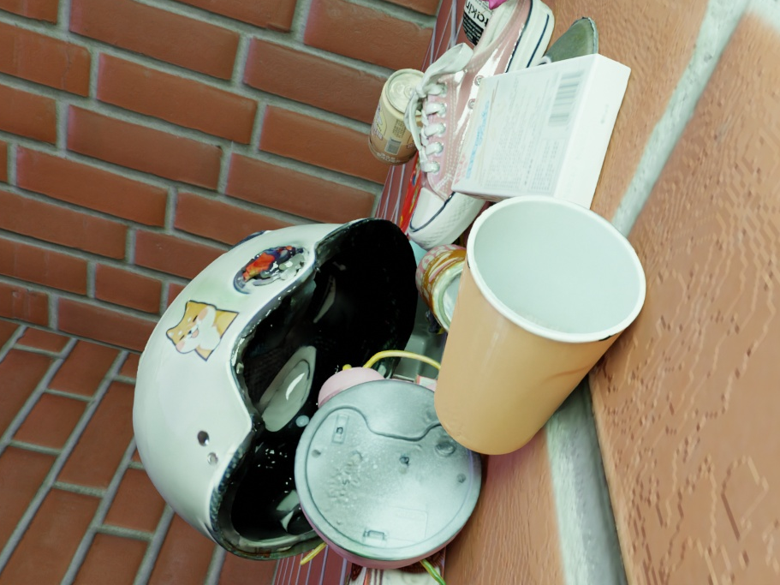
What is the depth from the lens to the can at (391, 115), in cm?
85.8
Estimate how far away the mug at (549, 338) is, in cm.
37.5
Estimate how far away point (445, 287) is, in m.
0.726
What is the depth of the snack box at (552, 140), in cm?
50.1
